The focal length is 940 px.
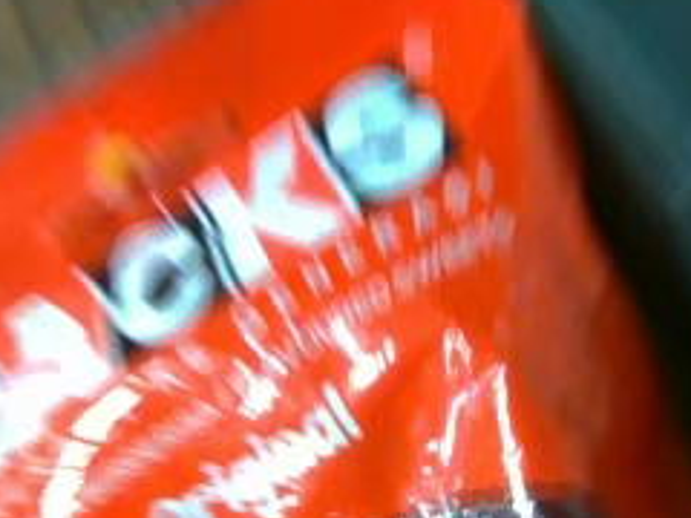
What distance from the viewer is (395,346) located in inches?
4.51

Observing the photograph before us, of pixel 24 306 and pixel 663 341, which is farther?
pixel 663 341

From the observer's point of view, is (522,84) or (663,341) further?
(663,341)

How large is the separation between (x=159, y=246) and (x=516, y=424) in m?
0.052

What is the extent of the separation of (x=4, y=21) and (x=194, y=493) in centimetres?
16.5

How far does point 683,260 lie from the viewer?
129mm

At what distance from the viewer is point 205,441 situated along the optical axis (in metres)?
0.118

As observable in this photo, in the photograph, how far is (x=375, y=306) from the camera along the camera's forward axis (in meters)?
0.117

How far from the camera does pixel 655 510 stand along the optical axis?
11.7cm

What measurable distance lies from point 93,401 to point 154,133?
1.44 inches

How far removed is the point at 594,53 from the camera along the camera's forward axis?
0.411ft

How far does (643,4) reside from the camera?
12.8cm

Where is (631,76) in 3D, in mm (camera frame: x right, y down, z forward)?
(37, -24, 123)

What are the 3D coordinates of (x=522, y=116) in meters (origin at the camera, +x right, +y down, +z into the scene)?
(0.023, -0.018, 0.124)

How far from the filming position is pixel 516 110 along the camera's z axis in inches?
4.89

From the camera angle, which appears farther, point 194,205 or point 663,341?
point 663,341

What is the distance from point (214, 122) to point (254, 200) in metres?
0.012

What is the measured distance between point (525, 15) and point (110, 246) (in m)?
0.064

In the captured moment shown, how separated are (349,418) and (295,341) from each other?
0.012 metres

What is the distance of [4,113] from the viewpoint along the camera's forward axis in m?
0.232

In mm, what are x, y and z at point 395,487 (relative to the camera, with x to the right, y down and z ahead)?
(6, 28, 113)
